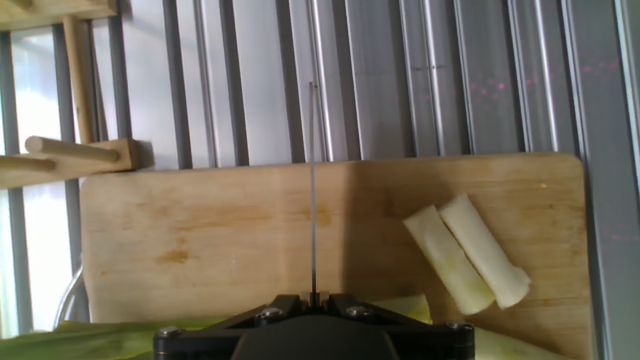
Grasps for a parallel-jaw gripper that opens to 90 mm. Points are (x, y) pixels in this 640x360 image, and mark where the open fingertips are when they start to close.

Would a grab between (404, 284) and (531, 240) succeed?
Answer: Yes

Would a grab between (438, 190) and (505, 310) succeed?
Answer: Yes

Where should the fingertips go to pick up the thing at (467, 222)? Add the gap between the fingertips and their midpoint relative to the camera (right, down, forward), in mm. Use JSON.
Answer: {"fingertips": [[420, 281], [504, 228]], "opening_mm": 66, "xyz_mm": [92, 52, 299]}

